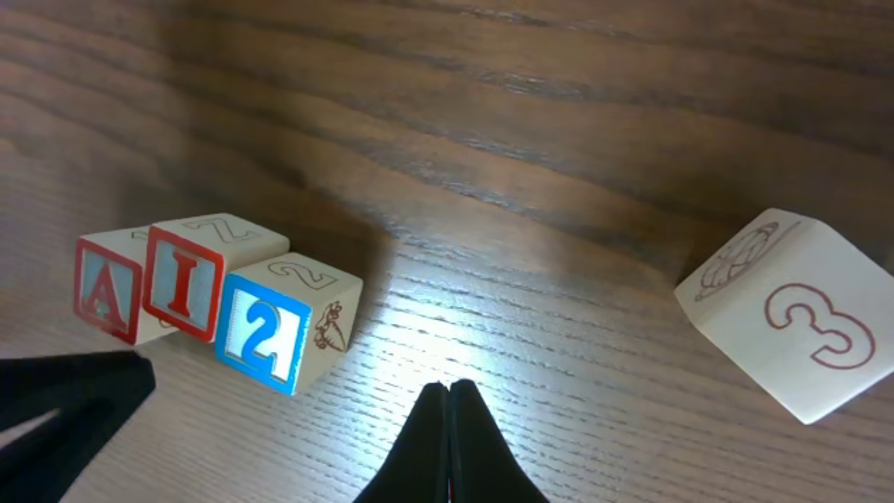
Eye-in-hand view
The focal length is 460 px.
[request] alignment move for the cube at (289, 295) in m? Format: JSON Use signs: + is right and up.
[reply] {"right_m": -0.042, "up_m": 0.008}
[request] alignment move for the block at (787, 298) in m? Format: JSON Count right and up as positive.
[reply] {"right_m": 0.067, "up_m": 0.026}
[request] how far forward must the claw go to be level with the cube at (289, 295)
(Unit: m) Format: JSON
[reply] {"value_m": 0.035}
